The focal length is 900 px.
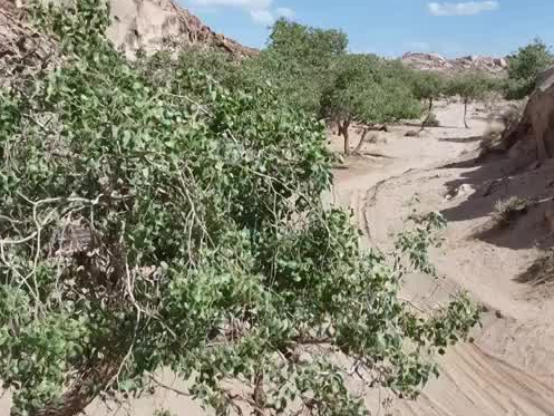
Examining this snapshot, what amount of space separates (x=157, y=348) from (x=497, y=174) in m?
20.5

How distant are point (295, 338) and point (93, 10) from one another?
103 inches

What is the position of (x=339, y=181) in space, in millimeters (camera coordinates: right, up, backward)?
(2273, 968, -32451)

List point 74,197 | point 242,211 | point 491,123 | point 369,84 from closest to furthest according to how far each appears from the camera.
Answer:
1. point 74,197
2. point 242,211
3. point 369,84
4. point 491,123

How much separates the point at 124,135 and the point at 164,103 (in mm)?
690

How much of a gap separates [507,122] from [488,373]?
61.8ft

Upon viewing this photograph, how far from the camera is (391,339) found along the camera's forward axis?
6.43m

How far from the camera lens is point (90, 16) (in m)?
6.24

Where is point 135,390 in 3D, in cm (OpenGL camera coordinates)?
(-84, -111, -569)

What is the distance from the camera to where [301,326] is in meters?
6.34

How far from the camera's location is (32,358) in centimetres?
506

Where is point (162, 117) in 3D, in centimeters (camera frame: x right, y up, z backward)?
(-67, 54, -548)

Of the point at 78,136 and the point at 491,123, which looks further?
the point at 491,123

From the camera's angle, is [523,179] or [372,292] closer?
[372,292]

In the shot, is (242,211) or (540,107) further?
(540,107)

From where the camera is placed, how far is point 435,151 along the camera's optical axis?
4229 cm

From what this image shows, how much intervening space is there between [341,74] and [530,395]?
27268 millimetres

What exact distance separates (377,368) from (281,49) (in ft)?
130

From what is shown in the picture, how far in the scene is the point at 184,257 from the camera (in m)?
5.43

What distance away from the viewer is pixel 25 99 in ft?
20.0

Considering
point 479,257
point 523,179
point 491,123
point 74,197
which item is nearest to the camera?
point 74,197

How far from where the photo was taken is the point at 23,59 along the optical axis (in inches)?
250

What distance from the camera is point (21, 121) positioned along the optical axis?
5958 mm
